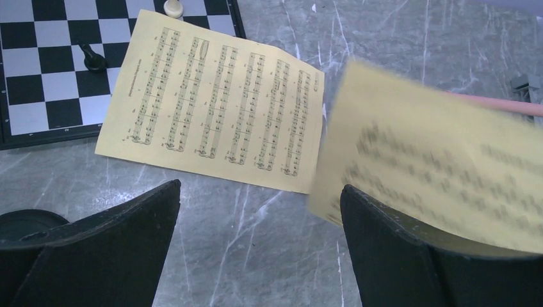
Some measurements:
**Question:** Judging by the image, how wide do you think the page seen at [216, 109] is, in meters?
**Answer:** Around 0.206 m

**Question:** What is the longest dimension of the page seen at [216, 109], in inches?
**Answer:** Around 11.6 in

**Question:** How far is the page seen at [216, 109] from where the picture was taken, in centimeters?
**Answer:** Around 38.3 cm

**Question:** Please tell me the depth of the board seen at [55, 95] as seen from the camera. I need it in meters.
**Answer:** Around 0.330 m

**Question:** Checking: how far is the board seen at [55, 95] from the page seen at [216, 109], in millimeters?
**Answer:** Around 192 mm

